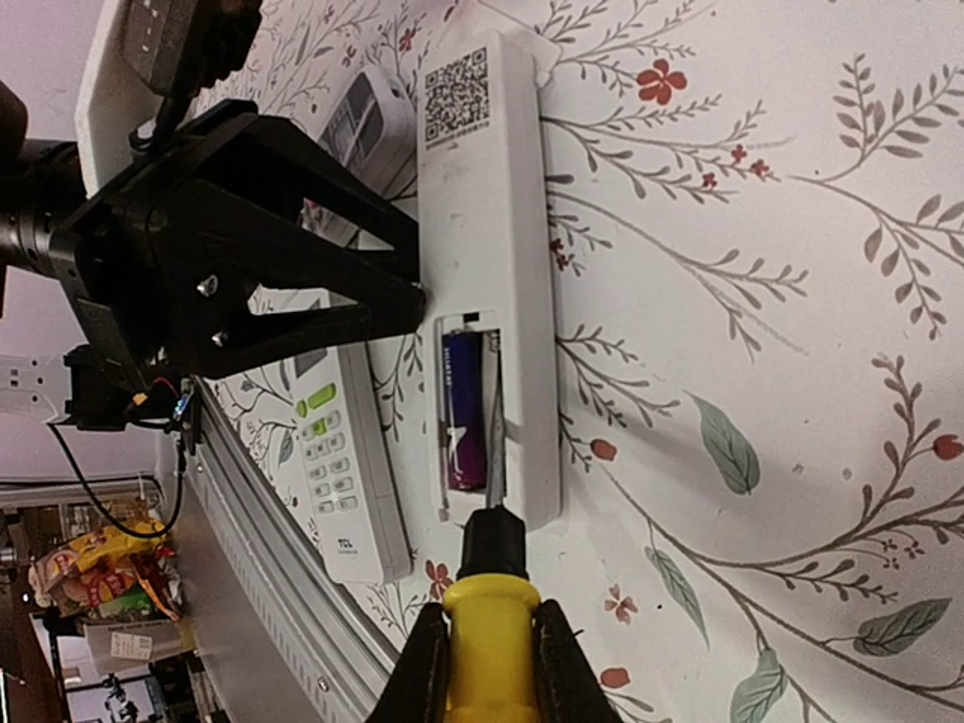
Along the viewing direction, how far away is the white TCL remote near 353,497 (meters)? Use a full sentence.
Measured from the camera, the white TCL remote near 353,497 is 0.198 meters away.
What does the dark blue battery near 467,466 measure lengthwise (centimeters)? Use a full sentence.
The actual length of the dark blue battery near 467,466 is close to 4.4 centimeters.
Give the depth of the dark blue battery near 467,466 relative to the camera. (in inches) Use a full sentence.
From the lens, the dark blue battery near 467,466 is about 5.5 inches away.
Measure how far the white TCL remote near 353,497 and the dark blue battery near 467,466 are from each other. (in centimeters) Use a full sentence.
The straight-line distance between the white TCL remote near 353,497 and the dark blue battery near 467,466 is 7.9 centimeters.
